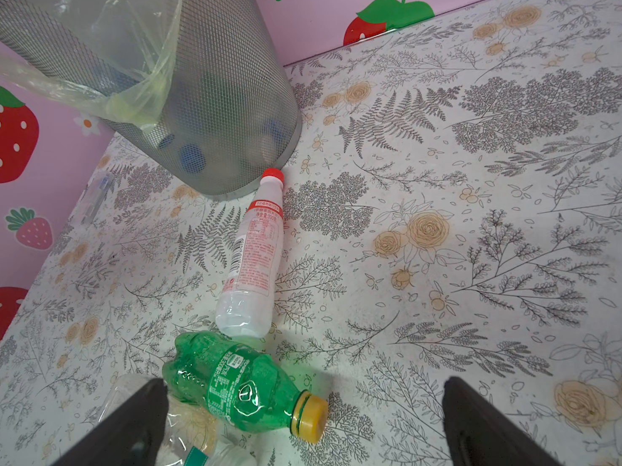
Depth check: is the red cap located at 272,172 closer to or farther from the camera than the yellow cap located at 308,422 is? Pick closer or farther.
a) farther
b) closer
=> a) farther
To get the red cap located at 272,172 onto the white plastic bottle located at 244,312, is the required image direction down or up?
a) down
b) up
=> a) down
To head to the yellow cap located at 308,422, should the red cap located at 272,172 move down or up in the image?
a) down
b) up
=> a) down
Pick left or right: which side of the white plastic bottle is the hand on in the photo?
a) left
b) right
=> b) right
